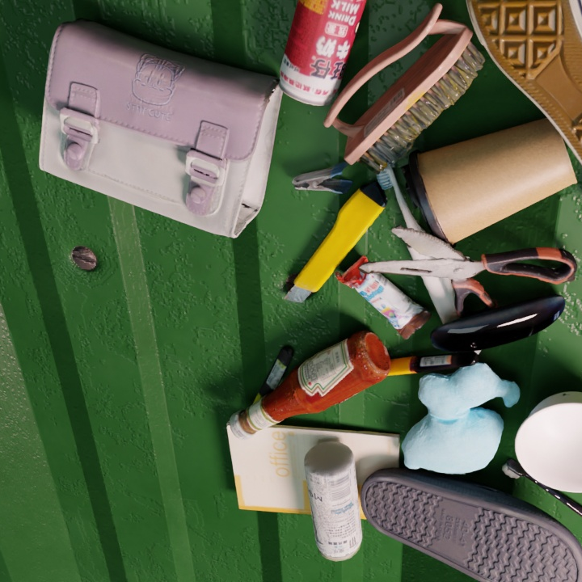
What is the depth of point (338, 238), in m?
0.74
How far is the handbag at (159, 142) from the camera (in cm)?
67.6
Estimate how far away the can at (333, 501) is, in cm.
87.9
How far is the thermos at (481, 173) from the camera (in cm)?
64.3
